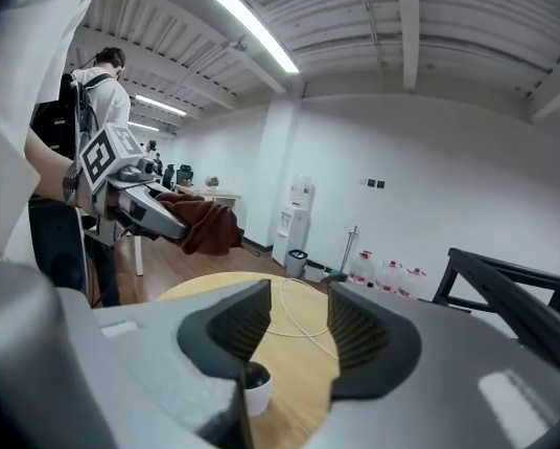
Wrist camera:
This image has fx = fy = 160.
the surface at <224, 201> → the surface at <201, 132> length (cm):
235.7
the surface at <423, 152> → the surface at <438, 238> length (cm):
94.7
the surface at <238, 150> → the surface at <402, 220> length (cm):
295.3
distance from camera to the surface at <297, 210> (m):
1.903
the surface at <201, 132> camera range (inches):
149.2
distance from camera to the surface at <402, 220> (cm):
142.3
